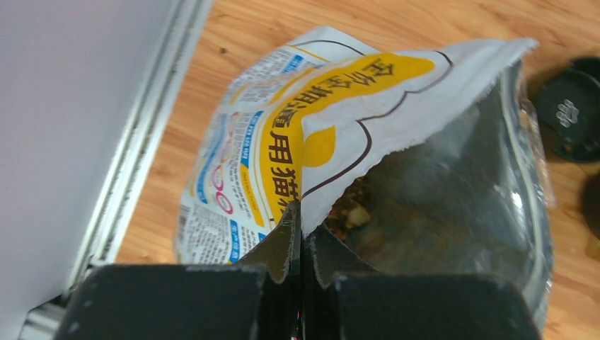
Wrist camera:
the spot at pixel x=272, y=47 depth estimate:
41.2 centimeters
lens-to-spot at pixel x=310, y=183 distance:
11.5 centimeters
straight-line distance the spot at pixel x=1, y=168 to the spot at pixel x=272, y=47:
32.4 centimeters
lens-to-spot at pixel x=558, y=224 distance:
41.5 centimeters
